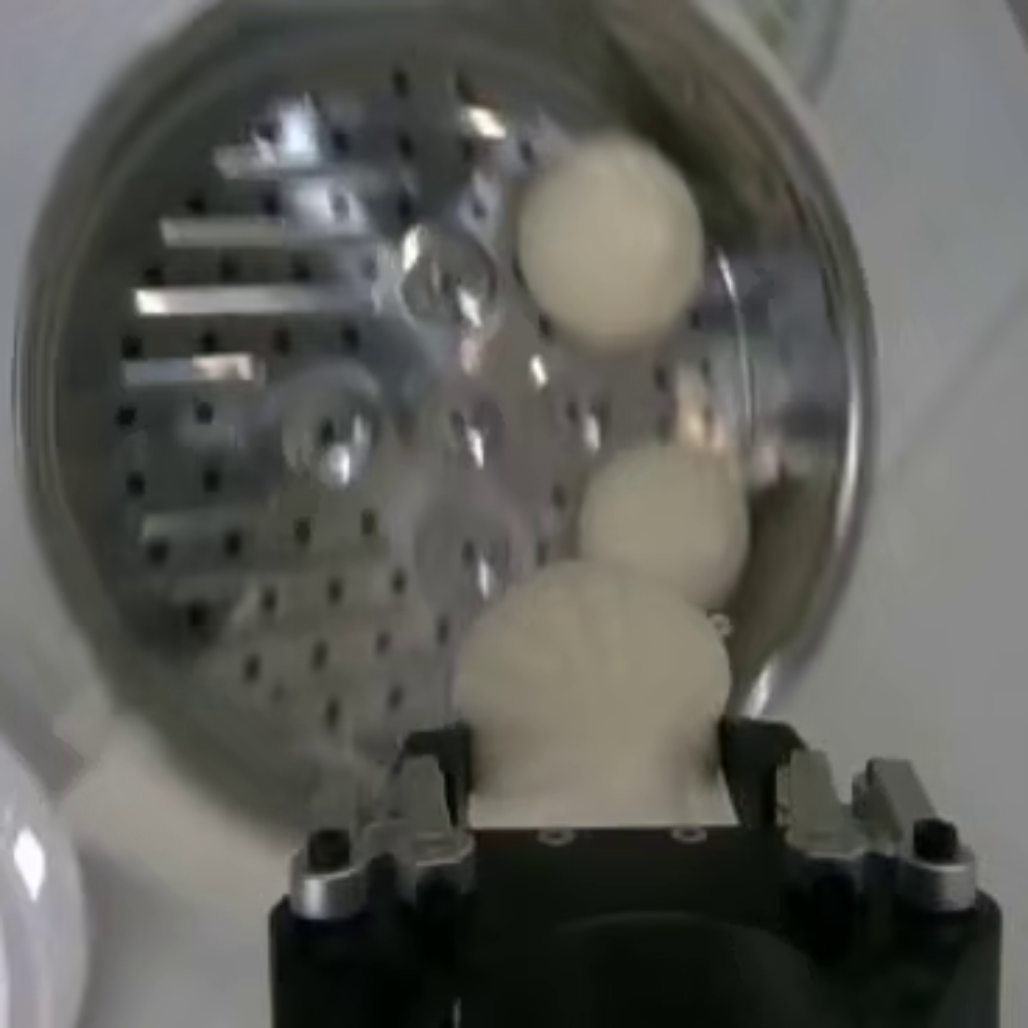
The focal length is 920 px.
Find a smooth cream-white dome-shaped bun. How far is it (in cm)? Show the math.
Location: (610, 219)
Endpoints: (543, 174), (683, 314)
Span in pixels = sqrt((683 - 543)^2 + (314 - 174)^2) = 198 px
Actual span: about 7.5 cm
Distance from the camera = focal length * actual span / span in pixels = 920 * 7.5 / 198 = 34.8 cm
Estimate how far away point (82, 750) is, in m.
0.315
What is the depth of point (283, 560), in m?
0.334
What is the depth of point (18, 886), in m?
0.415
